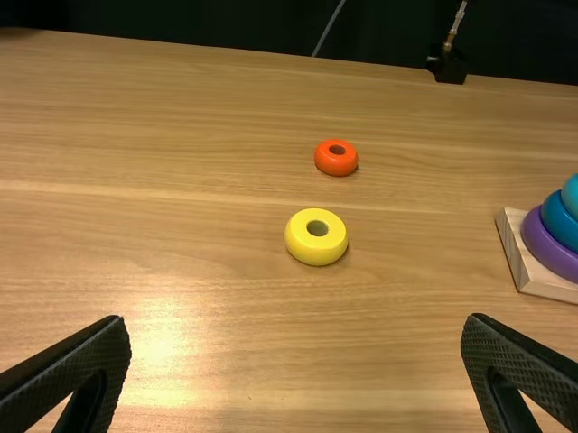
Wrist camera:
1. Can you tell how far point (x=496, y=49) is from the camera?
0.66 metres
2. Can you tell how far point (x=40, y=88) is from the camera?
0.41 metres
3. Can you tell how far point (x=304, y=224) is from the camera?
0.27 metres
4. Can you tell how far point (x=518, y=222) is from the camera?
0.30 metres
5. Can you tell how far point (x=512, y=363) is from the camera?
0.07 metres
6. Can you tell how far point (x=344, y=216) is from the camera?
0.31 metres
